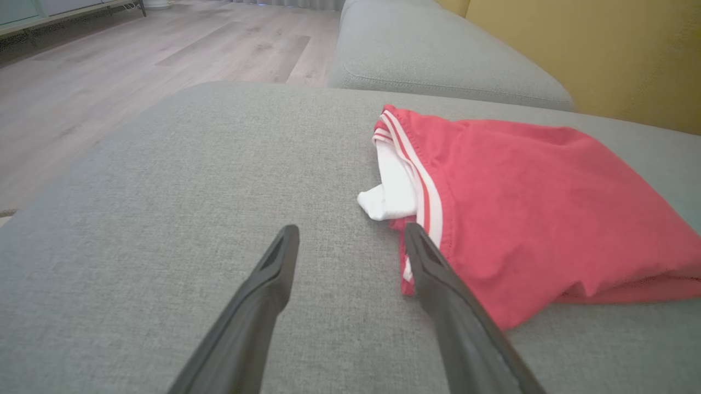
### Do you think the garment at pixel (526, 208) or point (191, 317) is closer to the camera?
point (191, 317)

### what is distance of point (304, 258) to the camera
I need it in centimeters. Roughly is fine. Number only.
17

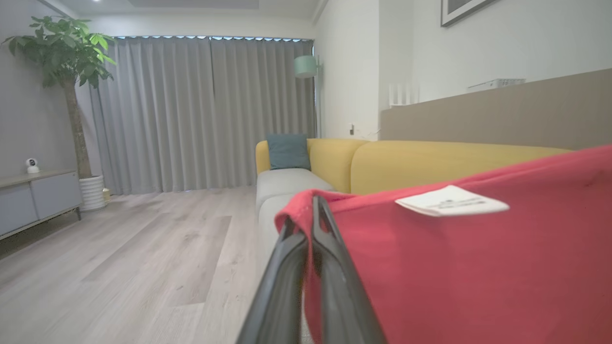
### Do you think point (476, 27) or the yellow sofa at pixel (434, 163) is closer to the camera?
yellow sofa at pixel (434, 163)

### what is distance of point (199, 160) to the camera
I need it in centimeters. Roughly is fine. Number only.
342

